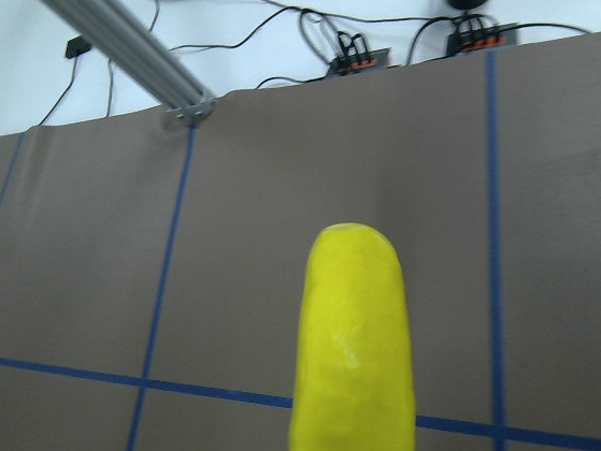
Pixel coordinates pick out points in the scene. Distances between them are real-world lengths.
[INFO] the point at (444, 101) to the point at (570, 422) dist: 13.5 in
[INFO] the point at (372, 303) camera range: 5.7 in
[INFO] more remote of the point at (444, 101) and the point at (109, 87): the point at (109, 87)
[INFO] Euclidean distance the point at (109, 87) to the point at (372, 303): 40.0 in
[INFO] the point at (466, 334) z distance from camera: 18.0 in
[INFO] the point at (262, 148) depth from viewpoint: 25.3 in
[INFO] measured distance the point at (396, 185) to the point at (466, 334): 6.9 in
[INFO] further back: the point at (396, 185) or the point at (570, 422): the point at (396, 185)
